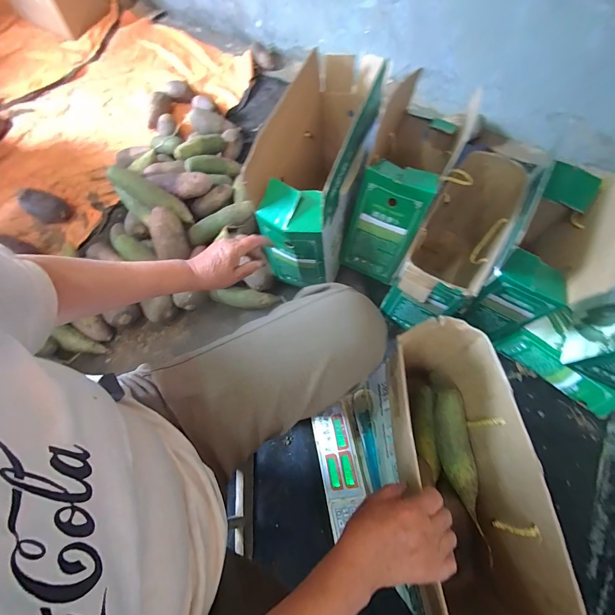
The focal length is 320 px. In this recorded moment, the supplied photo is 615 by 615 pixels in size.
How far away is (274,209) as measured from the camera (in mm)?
576

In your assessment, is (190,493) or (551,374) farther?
(551,374)

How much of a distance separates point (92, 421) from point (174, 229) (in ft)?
2.031

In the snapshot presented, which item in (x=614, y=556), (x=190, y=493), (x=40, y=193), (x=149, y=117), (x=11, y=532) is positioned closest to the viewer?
(x=11, y=532)

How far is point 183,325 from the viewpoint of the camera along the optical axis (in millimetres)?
832

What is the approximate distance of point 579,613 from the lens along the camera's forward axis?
332mm

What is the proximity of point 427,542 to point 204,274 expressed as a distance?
0.419 meters

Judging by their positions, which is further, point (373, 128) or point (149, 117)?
point (149, 117)

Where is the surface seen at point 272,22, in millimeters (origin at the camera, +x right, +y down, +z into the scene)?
(-131, -1071, 1215)

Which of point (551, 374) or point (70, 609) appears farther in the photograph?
point (551, 374)

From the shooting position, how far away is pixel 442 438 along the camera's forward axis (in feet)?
1.665

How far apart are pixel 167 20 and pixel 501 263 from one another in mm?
1624

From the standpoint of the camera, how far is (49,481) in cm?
20.1

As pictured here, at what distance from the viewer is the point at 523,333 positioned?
70.1 cm

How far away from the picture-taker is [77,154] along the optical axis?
1032 mm

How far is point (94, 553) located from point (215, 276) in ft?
1.096

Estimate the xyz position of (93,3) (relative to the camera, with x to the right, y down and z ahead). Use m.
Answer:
(-0.818, -1.164, 1.238)

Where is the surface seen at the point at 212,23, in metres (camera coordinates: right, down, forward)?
(-0.379, -1.138, 1.296)

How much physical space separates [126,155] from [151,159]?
101 mm

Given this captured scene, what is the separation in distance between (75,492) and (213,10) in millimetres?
1669

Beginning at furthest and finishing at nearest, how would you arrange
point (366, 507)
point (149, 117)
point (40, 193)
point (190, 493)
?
point (149, 117), point (40, 193), point (366, 507), point (190, 493)

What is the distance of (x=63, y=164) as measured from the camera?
1.024 m

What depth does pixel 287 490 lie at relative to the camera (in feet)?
2.186
